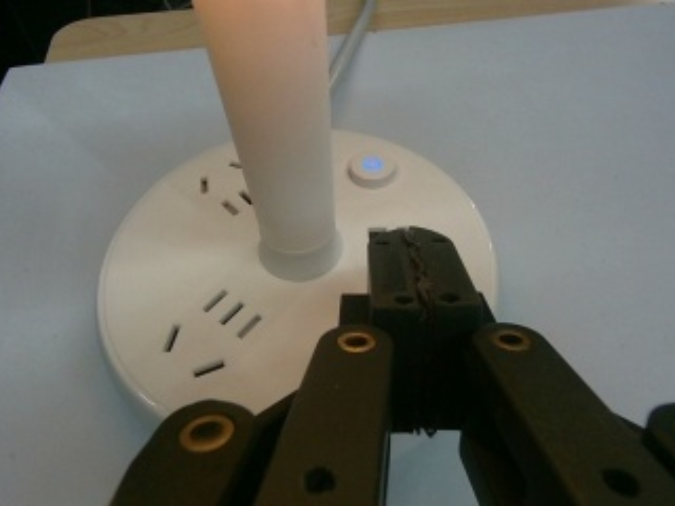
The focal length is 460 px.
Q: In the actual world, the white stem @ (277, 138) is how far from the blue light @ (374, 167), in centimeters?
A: 6.4 centimeters
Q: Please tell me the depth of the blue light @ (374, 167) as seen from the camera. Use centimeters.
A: 15.2 centimeters
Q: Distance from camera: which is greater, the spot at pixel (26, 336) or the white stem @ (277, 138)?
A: The spot at pixel (26, 336)
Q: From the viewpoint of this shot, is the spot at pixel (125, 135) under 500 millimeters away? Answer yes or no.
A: Yes
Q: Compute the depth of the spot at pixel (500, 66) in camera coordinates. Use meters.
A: 0.247 meters
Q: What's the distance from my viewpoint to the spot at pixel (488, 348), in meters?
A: 0.069 meters
